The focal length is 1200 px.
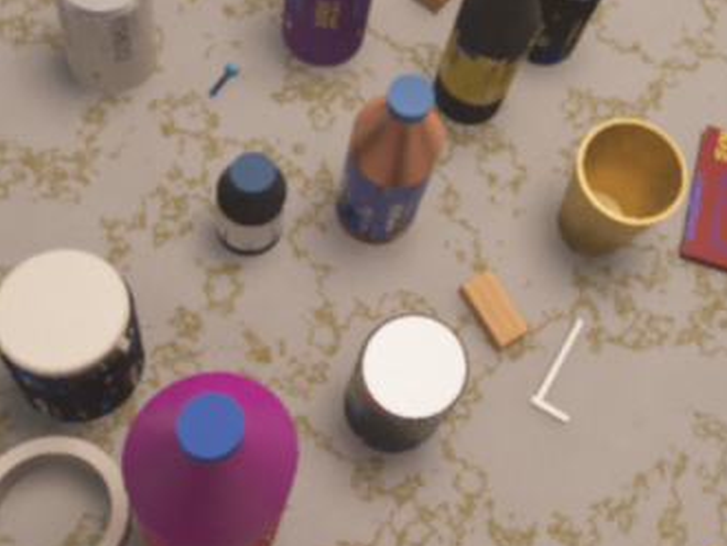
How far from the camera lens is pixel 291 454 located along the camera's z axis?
64.9 cm

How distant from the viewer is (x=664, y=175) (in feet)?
2.939

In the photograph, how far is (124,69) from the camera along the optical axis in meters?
0.927

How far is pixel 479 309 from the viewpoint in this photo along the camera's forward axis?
0.915 meters

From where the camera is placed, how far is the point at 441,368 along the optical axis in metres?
0.805

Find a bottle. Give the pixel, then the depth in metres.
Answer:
(210,474), 0.600 metres
